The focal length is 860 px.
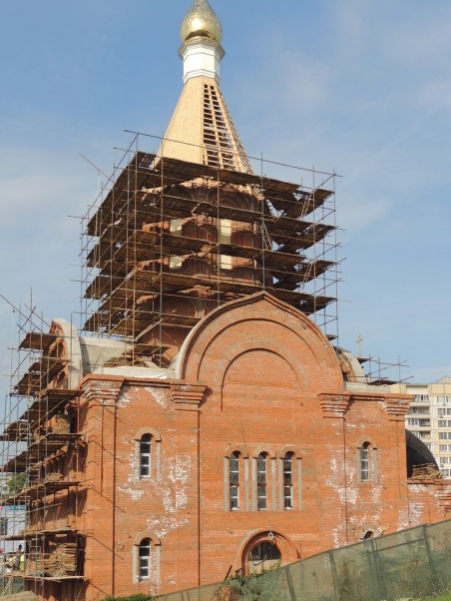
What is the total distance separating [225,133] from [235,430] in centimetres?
1242

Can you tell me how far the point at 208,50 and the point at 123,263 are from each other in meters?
10.8

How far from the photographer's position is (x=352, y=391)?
28.9 meters

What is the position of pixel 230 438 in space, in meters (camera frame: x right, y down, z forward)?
(0.17, 4.25, 26.49)

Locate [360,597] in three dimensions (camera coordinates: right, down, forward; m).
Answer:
(2.79, 6.13, 17.79)

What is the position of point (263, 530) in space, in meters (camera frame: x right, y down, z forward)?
(1.17, 6.99, 26.20)

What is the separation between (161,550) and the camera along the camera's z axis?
2463cm

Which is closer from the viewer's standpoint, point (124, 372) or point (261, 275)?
point (124, 372)

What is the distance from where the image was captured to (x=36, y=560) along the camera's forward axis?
26674mm

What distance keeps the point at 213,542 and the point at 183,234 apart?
10932mm

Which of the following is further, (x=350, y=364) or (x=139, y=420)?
(x=350, y=364)

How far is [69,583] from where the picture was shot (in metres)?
25.3

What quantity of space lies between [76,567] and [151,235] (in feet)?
36.0

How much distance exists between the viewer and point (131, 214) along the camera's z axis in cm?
2998

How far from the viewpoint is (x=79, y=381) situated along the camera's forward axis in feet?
87.9

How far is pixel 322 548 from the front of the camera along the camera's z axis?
26.8m

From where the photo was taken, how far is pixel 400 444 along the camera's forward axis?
2950 centimetres

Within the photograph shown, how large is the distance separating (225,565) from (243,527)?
1.28 meters

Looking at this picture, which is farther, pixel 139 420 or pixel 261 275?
pixel 261 275

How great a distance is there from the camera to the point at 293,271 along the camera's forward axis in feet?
108

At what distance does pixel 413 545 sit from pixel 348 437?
10.9 m
